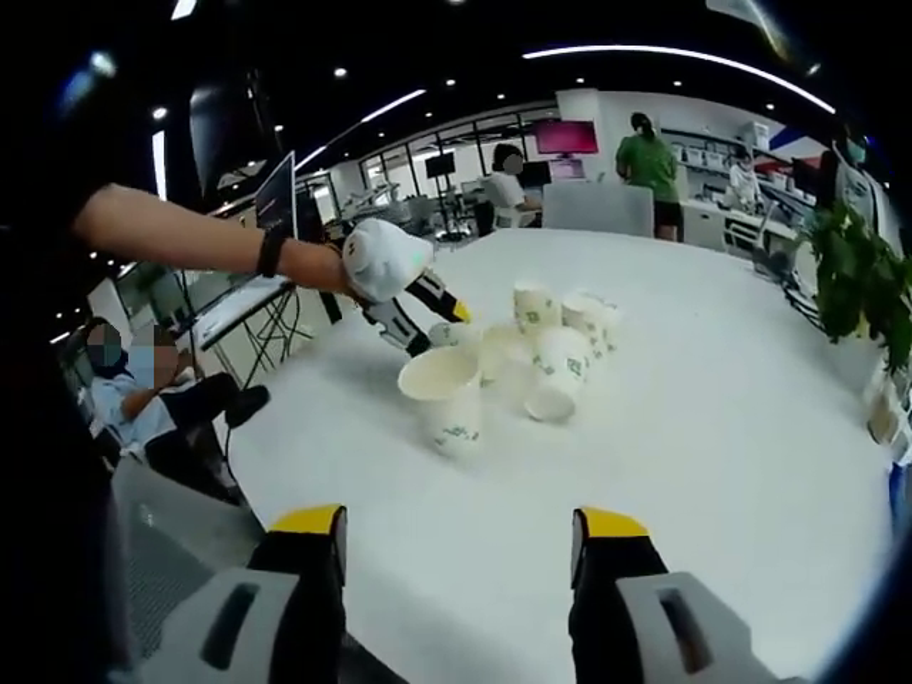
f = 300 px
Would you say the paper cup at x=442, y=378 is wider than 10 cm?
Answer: No
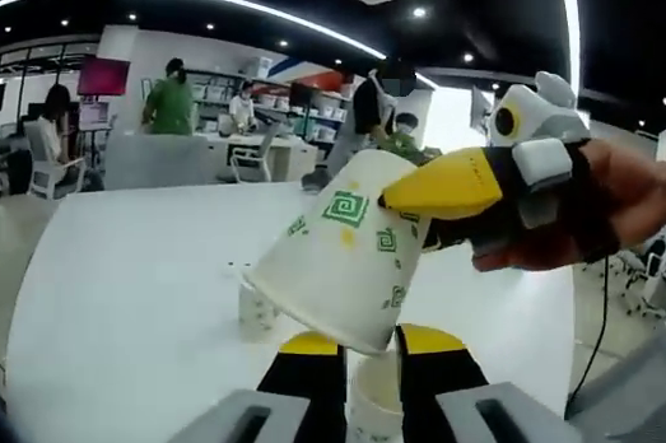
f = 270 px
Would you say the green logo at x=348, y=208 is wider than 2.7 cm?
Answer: No
